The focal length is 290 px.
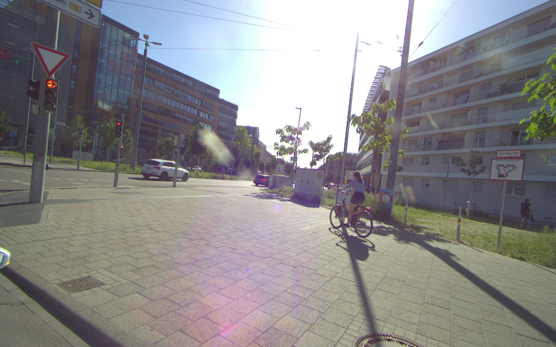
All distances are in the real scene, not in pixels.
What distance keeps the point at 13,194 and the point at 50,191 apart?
4.82ft

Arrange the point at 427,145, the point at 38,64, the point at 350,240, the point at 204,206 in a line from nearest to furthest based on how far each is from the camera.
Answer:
1. the point at 350,240
2. the point at 38,64
3. the point at 204,206
4. the point at 427,145

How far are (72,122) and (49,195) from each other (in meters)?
62.9

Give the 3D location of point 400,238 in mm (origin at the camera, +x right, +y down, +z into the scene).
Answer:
(3326, 1520, 7863)

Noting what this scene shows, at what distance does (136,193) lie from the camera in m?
12.3

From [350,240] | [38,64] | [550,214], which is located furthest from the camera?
[550,214]

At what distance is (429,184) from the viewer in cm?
4097

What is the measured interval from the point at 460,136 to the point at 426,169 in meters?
6.00

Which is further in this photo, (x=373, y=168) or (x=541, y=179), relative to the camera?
(x=373, y=168)

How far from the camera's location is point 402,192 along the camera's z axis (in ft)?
149

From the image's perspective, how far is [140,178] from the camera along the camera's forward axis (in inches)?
880

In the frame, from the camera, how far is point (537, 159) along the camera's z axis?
28333 mm

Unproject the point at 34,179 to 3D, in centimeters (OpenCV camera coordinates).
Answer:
(-1135, -7, 1322)

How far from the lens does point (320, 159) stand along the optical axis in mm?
31043

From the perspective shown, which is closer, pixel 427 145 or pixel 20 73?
pixel 427 145

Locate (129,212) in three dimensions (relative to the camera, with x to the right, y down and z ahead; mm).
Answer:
(-3952, 796, 7510)

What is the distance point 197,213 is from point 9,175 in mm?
11613

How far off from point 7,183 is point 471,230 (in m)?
18.7

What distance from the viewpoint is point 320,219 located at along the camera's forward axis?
32.2ft

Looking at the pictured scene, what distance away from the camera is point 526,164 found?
7.39 meters

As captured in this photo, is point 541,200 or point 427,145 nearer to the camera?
point 541,200

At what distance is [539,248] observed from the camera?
7560 mm

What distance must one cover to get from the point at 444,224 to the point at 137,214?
1257 centimetres
